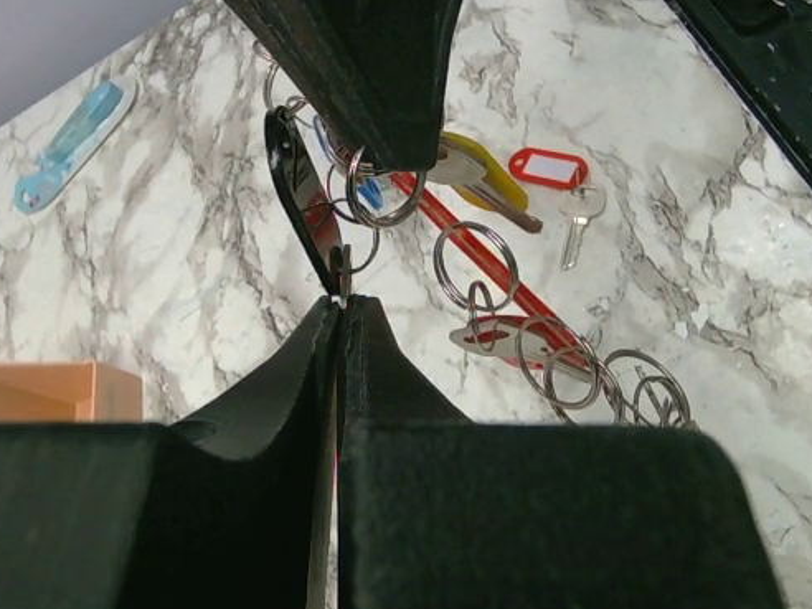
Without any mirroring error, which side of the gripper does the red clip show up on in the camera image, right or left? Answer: Right.
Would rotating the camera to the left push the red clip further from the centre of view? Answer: Yes.
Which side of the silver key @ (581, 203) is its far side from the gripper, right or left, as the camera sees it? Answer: Right.
